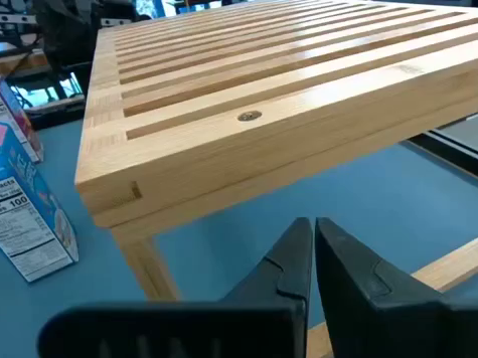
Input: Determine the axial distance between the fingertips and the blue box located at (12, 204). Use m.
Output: 0.132 m
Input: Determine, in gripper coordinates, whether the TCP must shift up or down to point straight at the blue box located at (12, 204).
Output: down
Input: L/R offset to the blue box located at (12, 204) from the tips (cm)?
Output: 22.4 cm left
